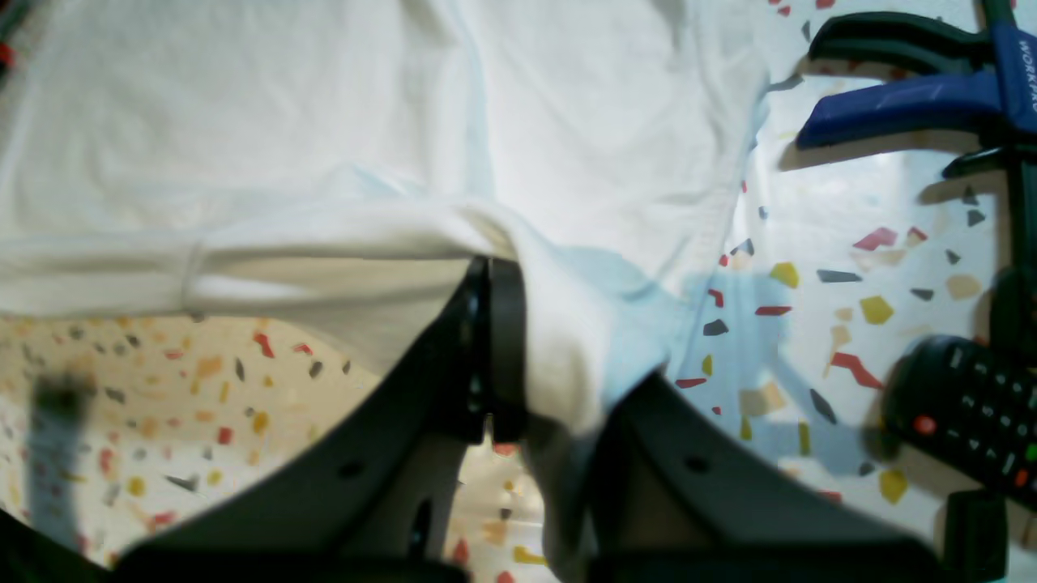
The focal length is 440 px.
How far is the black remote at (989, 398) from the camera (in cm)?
17.9
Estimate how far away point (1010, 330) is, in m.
0.182
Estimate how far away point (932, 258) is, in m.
0.207
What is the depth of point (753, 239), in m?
0.227
